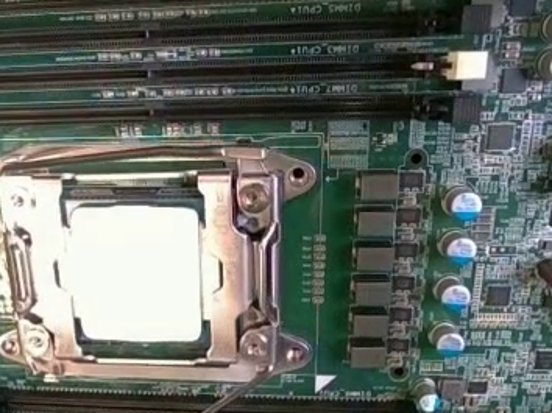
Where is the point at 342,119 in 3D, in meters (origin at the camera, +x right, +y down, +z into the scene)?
(0.018, -0.023, 0.175)

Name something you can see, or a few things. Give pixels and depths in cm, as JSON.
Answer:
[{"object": "cpu", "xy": [136, 270], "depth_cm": 17.9}, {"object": "socket", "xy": [250, 285], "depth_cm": 18.2}]

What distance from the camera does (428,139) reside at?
17.8 cm

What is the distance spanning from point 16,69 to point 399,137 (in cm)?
10.9

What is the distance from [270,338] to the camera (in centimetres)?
18.7

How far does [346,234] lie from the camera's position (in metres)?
0.18

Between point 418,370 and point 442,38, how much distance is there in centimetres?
9.8

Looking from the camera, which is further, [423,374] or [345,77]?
[423,374]

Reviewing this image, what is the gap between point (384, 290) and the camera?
0.18 metres

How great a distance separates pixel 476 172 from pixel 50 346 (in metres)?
0.14

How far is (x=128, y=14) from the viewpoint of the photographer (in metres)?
0.17

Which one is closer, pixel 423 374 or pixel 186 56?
pixel 186 56

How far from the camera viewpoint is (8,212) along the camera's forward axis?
178 millimetres

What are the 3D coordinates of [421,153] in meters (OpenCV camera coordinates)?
(0.040, -0.014, 0.180)

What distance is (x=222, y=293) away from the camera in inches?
7.13

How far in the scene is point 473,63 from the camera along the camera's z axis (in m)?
0.15
